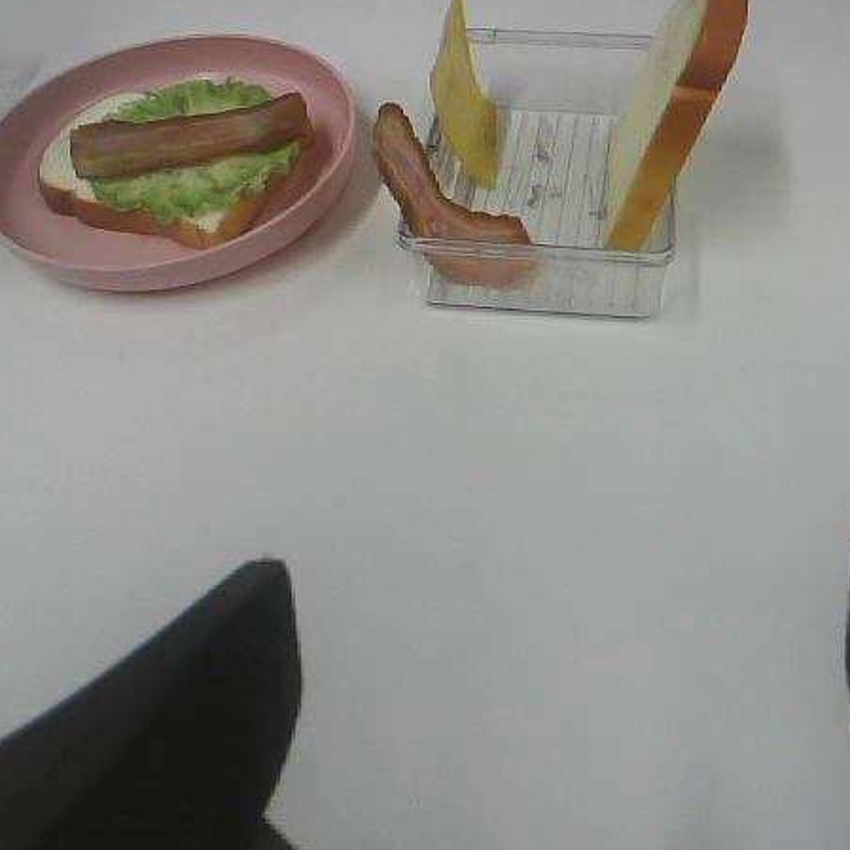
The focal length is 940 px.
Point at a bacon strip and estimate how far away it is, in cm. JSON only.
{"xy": [110, 146], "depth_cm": 51.8}
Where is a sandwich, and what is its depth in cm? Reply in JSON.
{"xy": [182, 163], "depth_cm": 51.7}
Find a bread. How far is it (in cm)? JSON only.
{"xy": [695, 46], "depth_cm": 41.7}
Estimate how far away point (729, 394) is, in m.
0.445
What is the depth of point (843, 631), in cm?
36.8
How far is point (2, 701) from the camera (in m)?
0.355
